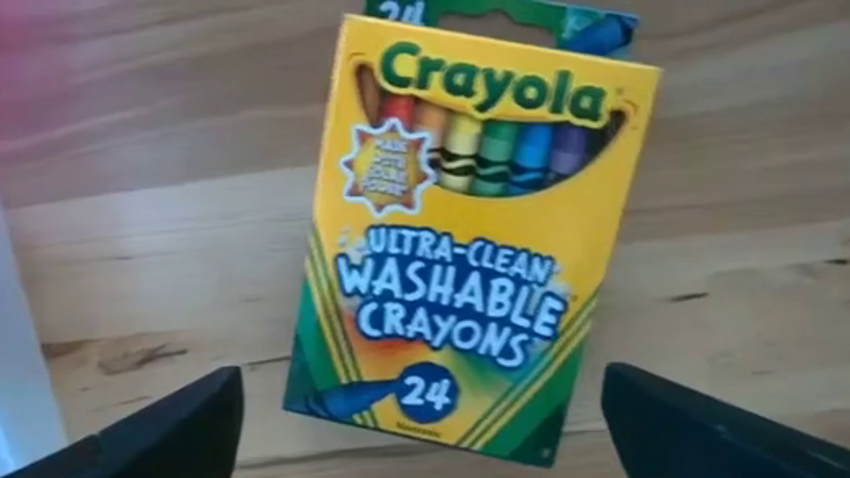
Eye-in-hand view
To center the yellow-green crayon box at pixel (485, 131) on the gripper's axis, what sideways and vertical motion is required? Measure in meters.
0.013 meters right, 0.048 meters up
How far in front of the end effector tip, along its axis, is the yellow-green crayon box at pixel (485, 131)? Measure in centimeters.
about 2.8 centimeters
